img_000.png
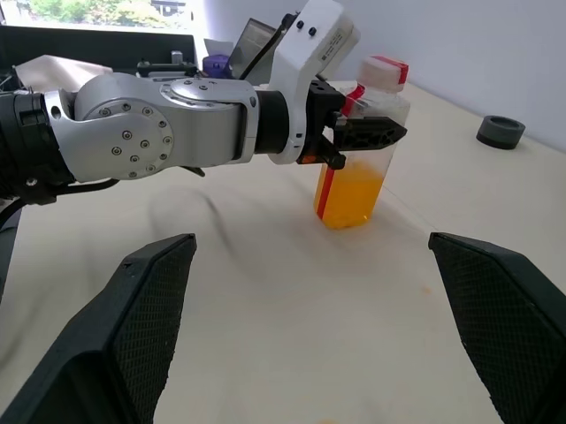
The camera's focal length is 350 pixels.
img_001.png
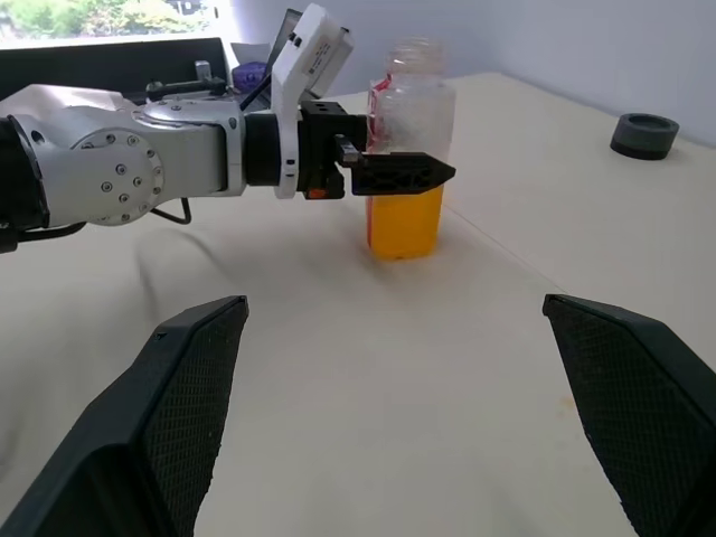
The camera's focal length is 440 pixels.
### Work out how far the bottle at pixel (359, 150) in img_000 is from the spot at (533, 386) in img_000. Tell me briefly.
I'd say 244 mm.

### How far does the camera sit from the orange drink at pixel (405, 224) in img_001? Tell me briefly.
Its depth is about 336 mm.

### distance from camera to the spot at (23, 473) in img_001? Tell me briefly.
229 mm.

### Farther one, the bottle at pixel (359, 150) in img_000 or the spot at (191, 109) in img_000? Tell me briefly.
The bottle at pixel (359, 150) in img_000 is the farther one.

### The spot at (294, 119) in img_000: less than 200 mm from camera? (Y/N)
N.

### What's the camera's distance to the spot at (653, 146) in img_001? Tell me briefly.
Close to 533 mm.

